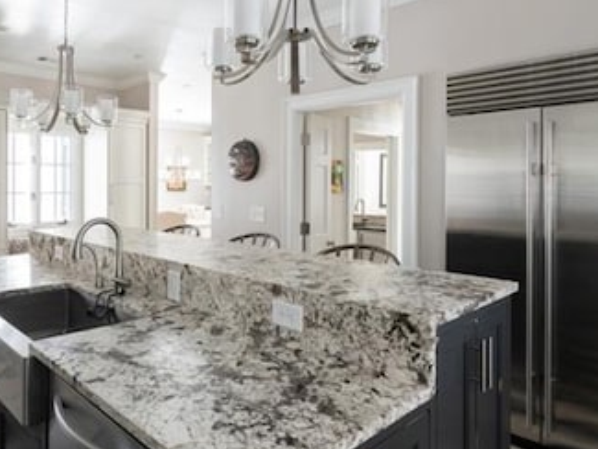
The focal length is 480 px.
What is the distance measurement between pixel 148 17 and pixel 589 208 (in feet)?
10.1

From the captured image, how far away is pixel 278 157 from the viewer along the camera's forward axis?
12.9 feet

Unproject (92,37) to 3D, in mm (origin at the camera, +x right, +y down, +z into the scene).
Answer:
(-1851, -1673, 3913)

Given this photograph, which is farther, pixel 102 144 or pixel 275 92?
pixel 102 144

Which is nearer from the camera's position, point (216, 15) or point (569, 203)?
point (569, 203)

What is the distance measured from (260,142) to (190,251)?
1988 mm

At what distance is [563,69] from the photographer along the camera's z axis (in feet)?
8.82

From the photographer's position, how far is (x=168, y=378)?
1.27 metres

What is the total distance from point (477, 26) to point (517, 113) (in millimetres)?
606

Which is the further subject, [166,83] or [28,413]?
[166,83]

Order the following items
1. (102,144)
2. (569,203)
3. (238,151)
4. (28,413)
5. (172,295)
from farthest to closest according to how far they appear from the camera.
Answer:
(102,144)
(238,151)
(569,203)
(172,295)
(28,413)

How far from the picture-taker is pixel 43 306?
7.48ft

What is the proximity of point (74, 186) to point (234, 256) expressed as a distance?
3.83 metres

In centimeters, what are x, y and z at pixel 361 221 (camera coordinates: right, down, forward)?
(83, -7, 733)

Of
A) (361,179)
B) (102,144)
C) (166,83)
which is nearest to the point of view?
(102,144)

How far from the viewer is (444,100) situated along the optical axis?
3121 mm

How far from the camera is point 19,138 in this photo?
4.65 m

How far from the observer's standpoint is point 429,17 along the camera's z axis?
3.16 metres

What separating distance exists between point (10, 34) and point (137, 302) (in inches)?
125

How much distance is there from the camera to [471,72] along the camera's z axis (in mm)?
2987

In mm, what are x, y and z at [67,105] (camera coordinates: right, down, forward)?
(-1545, -787, 2910)

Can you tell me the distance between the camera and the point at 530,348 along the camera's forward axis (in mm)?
2896

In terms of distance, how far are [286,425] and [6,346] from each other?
3.40 ft
